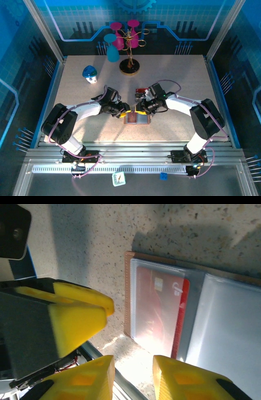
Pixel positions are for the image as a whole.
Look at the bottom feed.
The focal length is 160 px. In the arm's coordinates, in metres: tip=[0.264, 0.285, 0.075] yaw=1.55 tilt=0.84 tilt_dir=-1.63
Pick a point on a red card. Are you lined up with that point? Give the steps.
Red card: at (157, 306)
Going straight down, the gripper lands at: (185, 327)
Offset right in the image ≈ -0.029 m
Offset up in the image ≈ 0.007 m
Image right, in the arm's axes = (cos(yaw), sin(yaw)) = (cos(1.55), sin(1.55)) = (0.021, 1.000)
Image up, in the arm's axes = (-sin(yaw), cos(yaw)) = (-1.000, 0.021)
Move = offset right · image right + offset up · image up = -0.029 · (0.021, 1.000) + 0.007 · (-1.000, 0.021) = (-0.008, -0.029) m
New position = tip + move = (0.264, 0.285) + (-0.008, -0.029) = (0.256, 0.256) m
Distance to move = √((-0.008)² + (-0.029)²) = 0.030 m
Lined up (within 0.02 m)? 0.030 ≥ 0.02, so no
